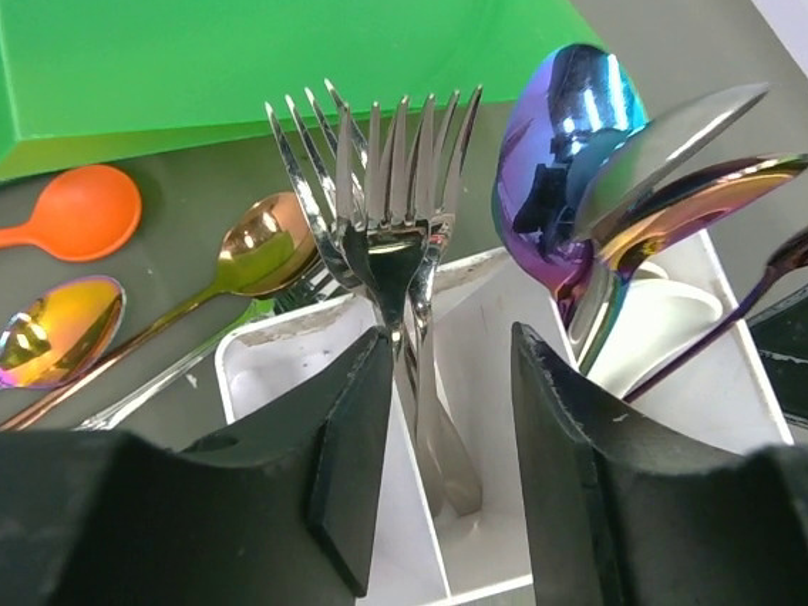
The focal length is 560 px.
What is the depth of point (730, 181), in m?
0.109
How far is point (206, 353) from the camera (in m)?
0.239
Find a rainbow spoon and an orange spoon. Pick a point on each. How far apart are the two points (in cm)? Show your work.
Rainbow spoon: pixel (50, 340), depth ≈ 21.0 cm
Orange spoon: pixel (86, 215), depth ≈ 23.0 cm
Offset in the image plane ≈ 5.0 cm
Depth offset = 23.0 − 21.0 = 2.0 cm
Distance = √(offset in the image plane² + depth offset²) = √(5.0² + 2.0²) = 5.4 cm
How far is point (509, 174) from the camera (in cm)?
15.2
